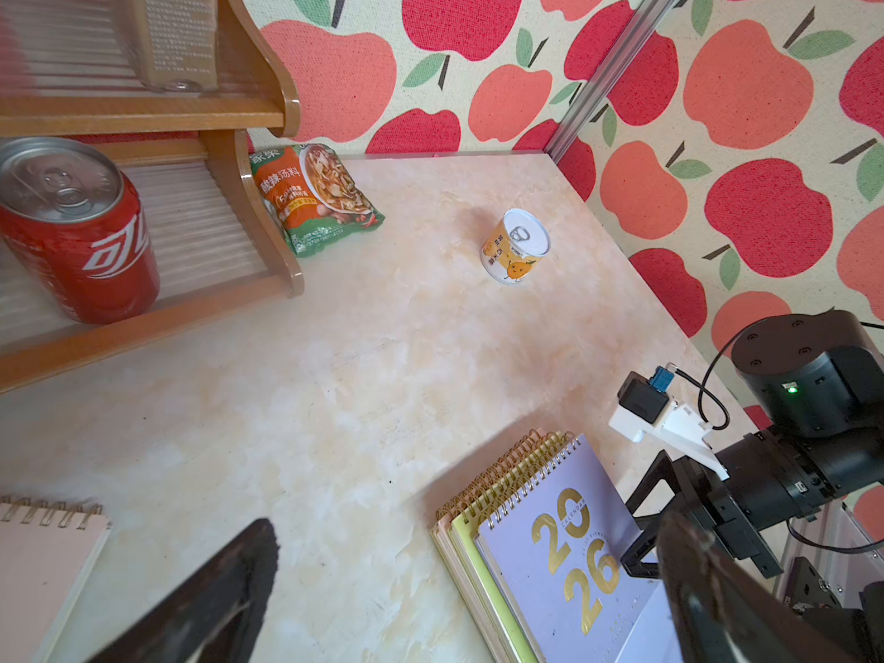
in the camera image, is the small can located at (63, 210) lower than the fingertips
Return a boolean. False
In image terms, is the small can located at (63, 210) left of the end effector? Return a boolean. True
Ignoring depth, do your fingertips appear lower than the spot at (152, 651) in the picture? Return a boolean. False
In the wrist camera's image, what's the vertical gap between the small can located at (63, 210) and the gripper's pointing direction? Up 1.9in
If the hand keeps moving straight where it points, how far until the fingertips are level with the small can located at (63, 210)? 5.5in
